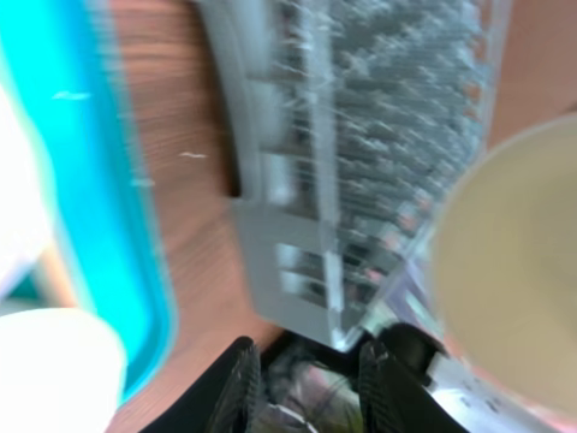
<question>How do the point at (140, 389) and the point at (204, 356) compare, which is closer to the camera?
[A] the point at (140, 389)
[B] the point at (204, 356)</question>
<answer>[A] the point at (140, 389)</answer>
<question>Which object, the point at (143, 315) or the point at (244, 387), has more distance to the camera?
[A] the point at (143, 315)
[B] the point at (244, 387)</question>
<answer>[A] the point at (143, 315)</answer>
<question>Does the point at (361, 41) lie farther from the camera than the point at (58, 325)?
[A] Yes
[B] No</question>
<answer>[A] Yes</answer>
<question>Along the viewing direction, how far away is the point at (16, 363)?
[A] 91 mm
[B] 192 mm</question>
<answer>[B] 192 mm</answer>
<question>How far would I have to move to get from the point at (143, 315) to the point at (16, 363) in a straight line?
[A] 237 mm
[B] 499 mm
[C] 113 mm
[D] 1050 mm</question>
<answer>[C] 113 mm</answer>
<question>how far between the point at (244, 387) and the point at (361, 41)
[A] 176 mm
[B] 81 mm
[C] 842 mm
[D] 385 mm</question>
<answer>[D] 385 mm</answer>
